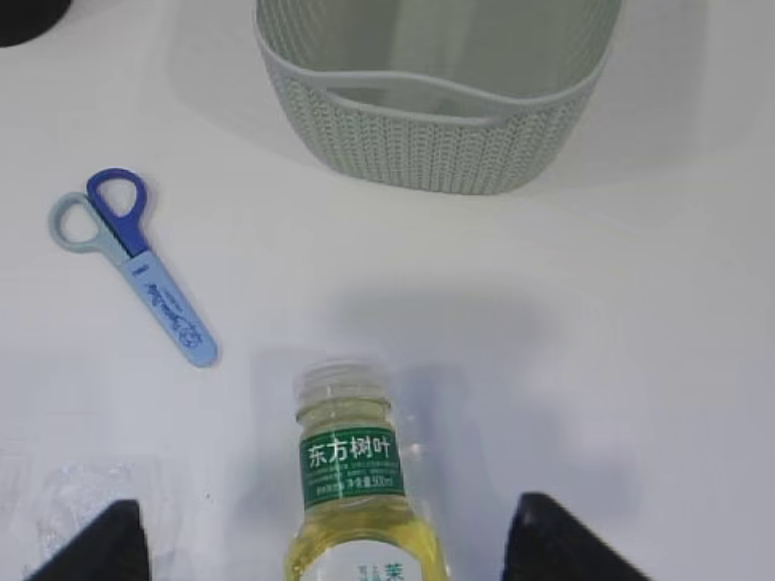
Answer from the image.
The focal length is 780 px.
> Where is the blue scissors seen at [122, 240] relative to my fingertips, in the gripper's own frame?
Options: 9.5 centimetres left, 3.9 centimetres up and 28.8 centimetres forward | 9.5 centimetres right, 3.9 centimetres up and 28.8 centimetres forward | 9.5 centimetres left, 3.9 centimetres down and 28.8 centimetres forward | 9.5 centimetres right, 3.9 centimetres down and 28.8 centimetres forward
9.5 centimetres left, 3.9 centimetres down and 28.8 centimetres forward
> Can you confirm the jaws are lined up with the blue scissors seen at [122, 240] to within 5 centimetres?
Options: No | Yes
No
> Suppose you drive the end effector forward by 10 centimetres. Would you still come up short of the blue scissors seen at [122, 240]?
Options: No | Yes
Yes
